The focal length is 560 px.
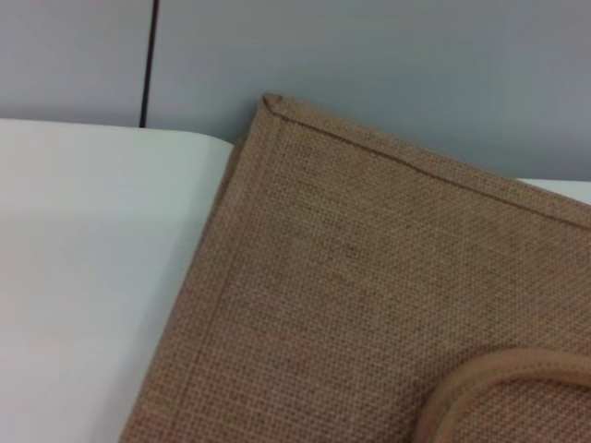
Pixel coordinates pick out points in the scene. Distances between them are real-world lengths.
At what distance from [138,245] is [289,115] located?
103 millimetres

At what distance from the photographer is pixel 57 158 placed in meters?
0.27

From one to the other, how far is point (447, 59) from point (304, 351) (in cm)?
16.5

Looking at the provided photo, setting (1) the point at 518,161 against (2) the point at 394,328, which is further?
(1) the point at 518,161

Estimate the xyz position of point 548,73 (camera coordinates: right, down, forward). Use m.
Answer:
(0.136, -0.079, 0.297)

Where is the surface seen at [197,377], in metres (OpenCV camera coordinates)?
(-0.035, 0.058, 0.216)

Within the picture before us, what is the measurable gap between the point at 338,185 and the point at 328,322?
0.07 m

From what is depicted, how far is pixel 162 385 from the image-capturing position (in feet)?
0.69

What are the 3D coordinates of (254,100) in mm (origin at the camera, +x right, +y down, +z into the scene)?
(-18, -66, 299)

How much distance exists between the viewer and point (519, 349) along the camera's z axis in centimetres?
25.0

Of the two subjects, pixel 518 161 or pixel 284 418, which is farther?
pixel 518 161

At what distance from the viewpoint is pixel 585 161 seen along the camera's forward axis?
1.122 ft

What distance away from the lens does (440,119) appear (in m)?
0.31

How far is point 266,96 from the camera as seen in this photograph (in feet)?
0.97

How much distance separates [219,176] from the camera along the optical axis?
0.945 feet

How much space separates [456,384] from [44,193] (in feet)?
0.66

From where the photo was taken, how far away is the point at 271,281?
246 millimetres

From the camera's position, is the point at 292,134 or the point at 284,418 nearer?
the point at 284,418

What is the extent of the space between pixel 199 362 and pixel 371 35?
0.17m

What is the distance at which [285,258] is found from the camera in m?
0.25

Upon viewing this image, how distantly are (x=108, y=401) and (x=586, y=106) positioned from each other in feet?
0.93
